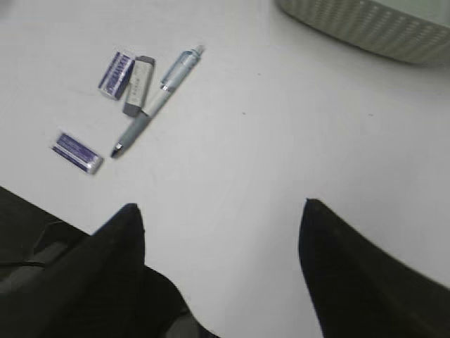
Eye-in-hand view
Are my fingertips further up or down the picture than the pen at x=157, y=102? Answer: down
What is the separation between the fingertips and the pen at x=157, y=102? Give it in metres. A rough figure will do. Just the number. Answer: 0.24
